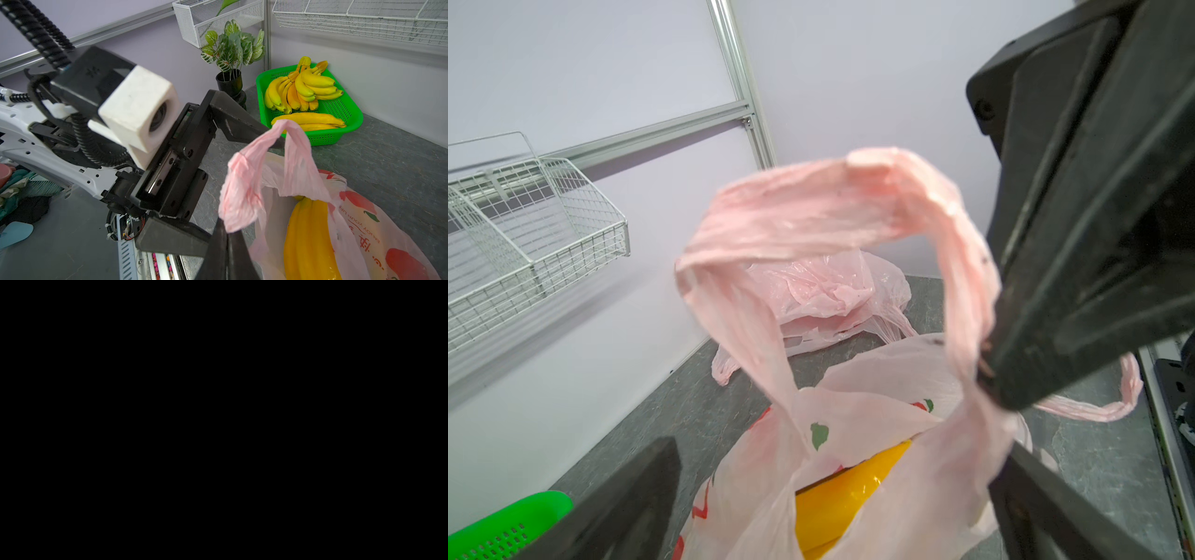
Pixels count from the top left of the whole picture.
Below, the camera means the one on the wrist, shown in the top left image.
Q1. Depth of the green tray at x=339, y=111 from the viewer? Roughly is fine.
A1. about 50 cm

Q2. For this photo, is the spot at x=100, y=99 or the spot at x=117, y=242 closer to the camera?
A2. the spot at x=100, y=99

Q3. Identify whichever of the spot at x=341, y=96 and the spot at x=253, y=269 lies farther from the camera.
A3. the spot at x=341, y=96

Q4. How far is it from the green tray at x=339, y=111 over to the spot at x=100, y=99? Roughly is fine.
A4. about 60 cm

